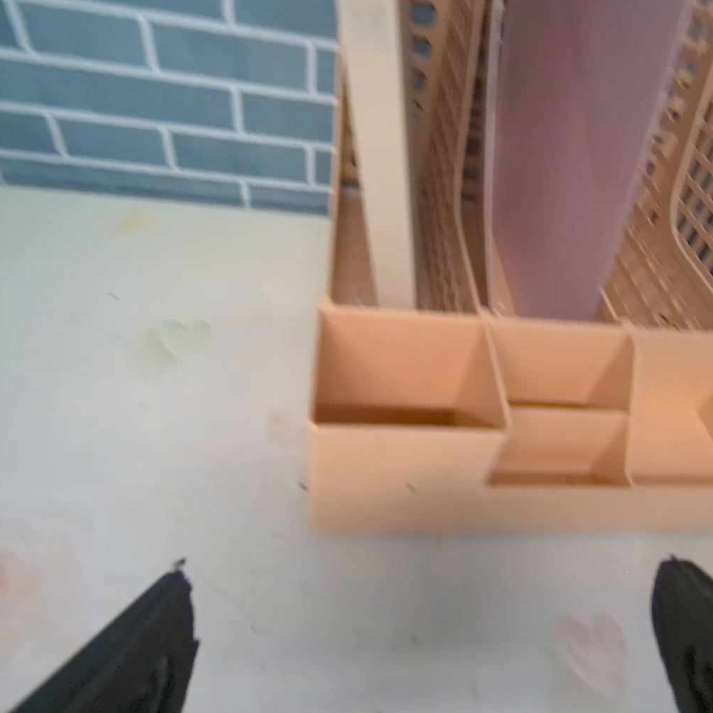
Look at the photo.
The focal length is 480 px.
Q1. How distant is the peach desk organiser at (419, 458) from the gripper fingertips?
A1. Roughly 4.5 inches.

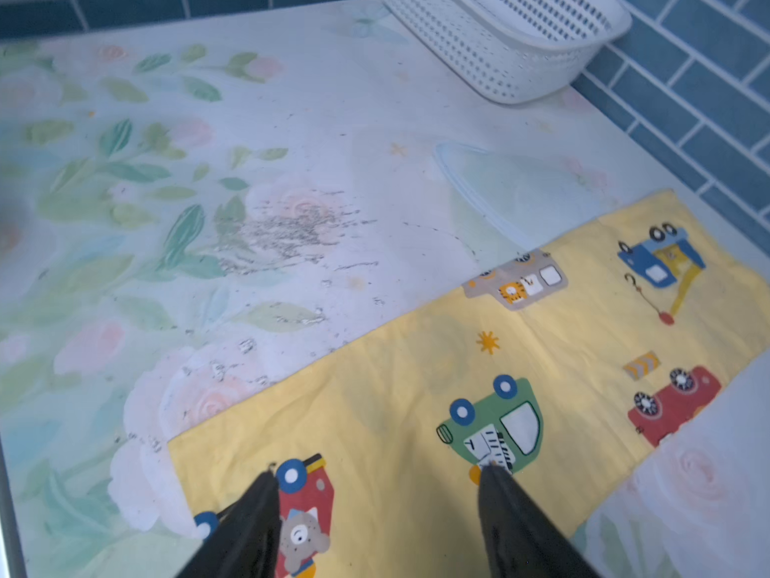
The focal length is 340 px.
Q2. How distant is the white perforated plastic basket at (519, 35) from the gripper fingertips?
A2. Roughly 17.5 inches.

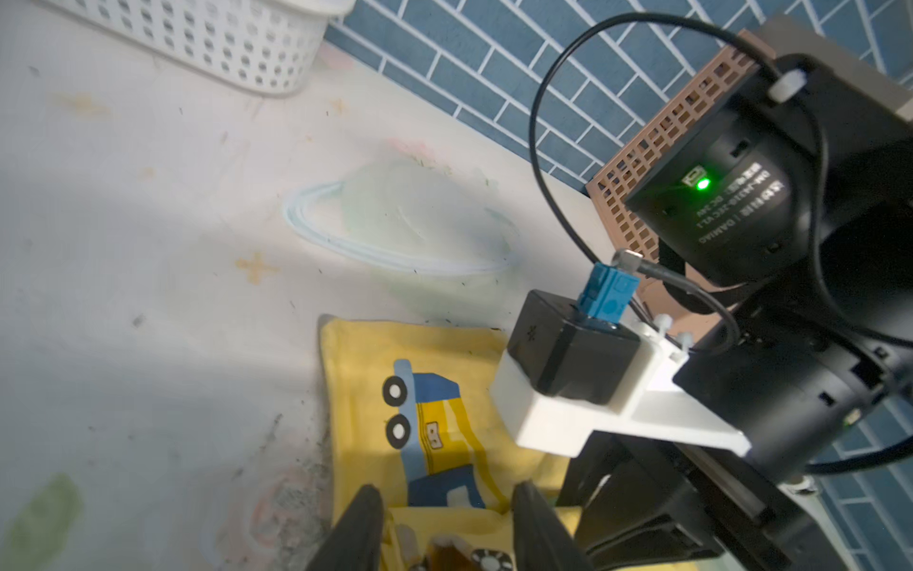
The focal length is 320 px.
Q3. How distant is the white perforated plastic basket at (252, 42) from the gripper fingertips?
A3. Roughly 12.0 inches.

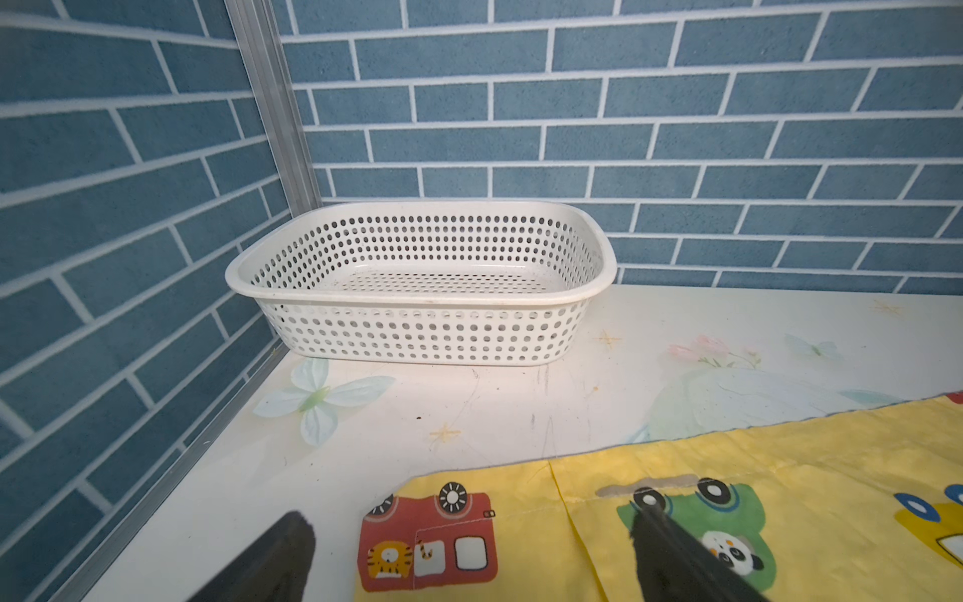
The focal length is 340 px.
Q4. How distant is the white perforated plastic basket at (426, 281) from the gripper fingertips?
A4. Roughly 14.3 inches.

